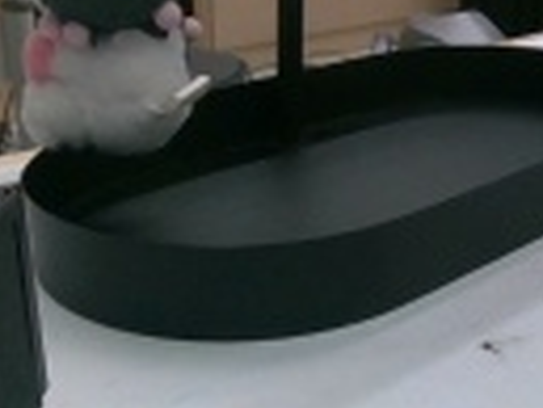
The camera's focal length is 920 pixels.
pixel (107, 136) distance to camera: 331 millimeters
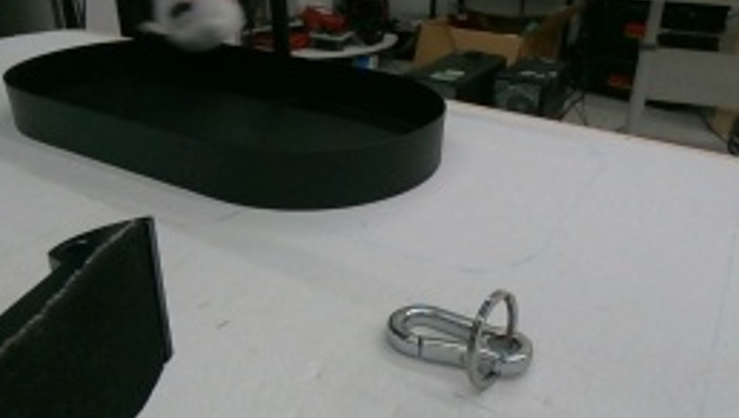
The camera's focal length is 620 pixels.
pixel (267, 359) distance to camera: 198 millimeters
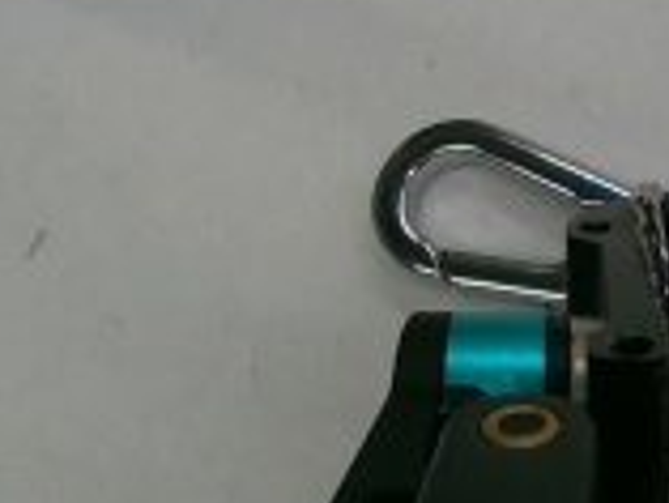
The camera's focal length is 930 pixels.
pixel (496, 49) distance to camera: 133 millimeters
